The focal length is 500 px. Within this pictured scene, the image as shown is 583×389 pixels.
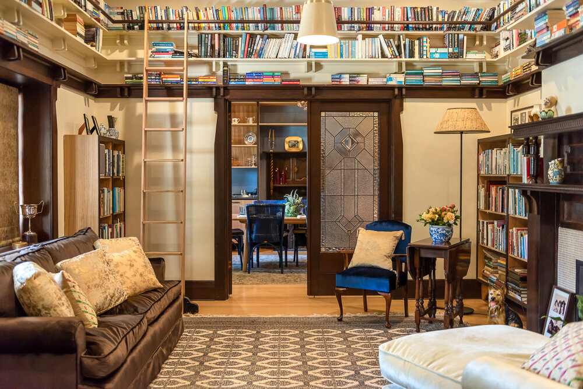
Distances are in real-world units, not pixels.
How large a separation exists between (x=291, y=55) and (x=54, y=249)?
10.7ft

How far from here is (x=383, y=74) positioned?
5605mm

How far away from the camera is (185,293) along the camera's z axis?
5.53 m

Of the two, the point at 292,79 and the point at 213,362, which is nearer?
the point at 213,362

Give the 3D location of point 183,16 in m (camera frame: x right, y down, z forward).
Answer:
(-1.15, -1.90, 5.32)

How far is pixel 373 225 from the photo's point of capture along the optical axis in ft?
16.9

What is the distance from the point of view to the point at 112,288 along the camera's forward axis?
3.24 metres

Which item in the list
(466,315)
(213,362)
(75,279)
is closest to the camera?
(75,279)

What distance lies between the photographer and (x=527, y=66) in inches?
190

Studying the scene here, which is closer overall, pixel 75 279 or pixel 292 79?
pixel 75 279

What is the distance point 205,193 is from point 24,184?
1.85m

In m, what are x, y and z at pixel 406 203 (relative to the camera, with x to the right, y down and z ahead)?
(1.29, 0.10, 5.61)

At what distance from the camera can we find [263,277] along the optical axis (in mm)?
6824

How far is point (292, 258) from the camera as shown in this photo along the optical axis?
333 inches

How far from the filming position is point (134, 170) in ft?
18.3

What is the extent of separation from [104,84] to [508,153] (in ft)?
13.9

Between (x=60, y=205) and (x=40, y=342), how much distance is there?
2.43 m

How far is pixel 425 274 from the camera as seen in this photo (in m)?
4.56

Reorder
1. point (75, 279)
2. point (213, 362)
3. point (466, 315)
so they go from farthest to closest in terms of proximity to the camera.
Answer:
point (466, 315) > point (213, 362) > point (75, 279)

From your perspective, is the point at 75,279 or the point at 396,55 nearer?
the point at 75,279

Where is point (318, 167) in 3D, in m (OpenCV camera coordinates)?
(0.30, -0.31, 5.69)

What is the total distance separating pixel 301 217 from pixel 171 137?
2677 millimetres

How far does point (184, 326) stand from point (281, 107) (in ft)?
18.6
